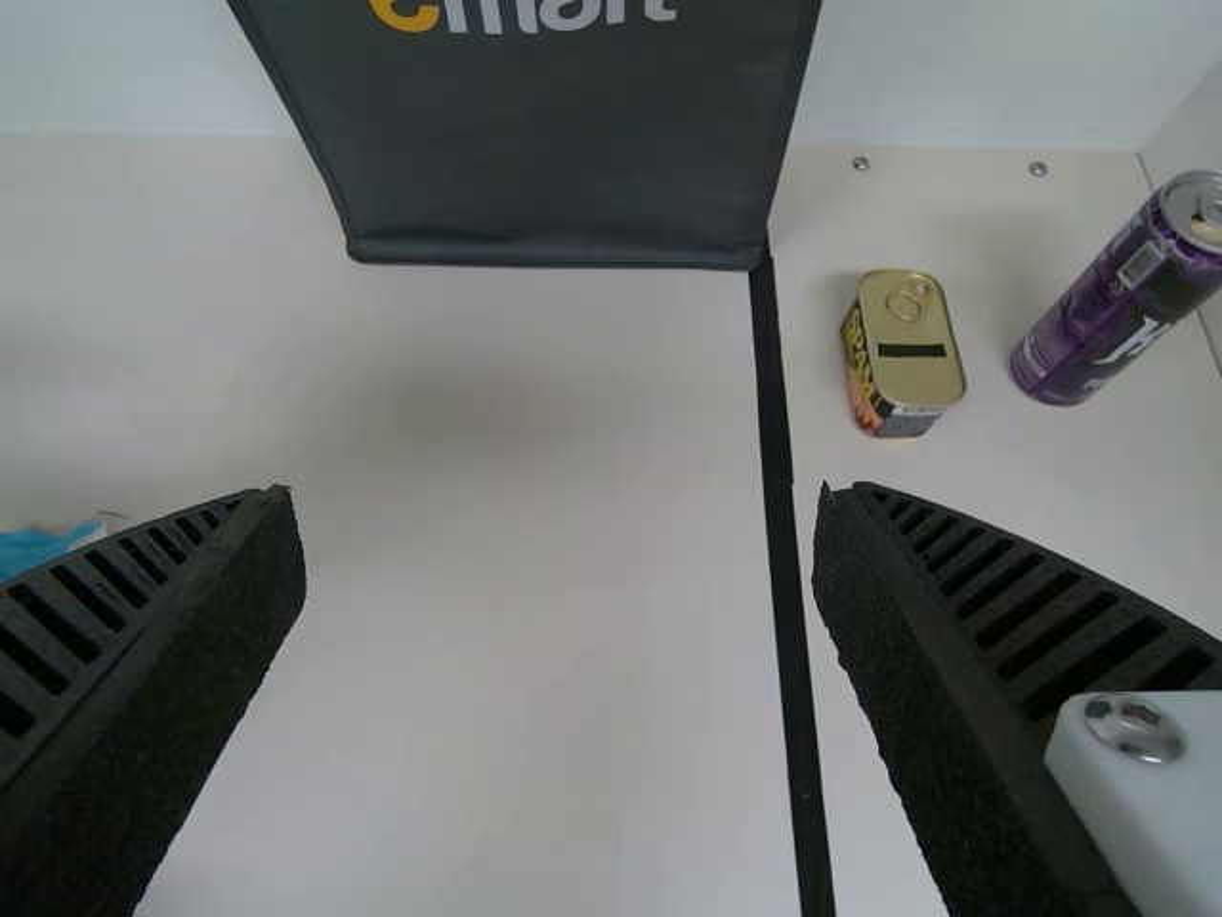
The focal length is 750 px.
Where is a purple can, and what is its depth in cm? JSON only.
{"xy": [1159, 268], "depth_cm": 37.6}
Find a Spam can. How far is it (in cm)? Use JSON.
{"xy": [902, 352], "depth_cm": 46.4}
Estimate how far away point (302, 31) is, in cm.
38.9
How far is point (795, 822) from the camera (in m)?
0.393
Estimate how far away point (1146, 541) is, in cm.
46.2
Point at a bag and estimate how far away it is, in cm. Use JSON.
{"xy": [482, 132], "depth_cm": 44.7}
